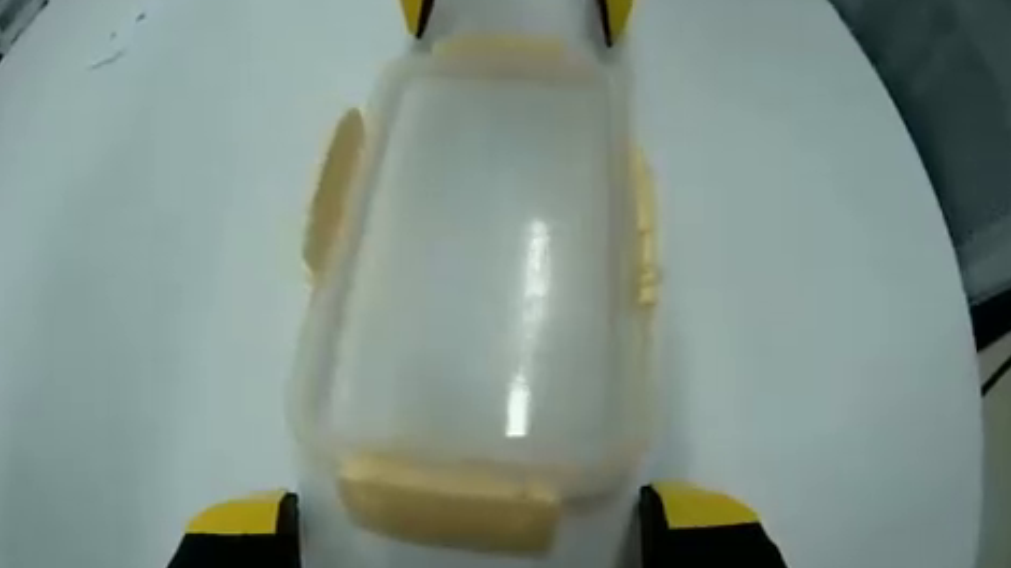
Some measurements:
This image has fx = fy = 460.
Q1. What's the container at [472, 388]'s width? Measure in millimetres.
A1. roughly 120 millimetres

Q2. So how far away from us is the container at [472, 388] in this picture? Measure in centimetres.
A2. Looks like 14.3 centimetres.

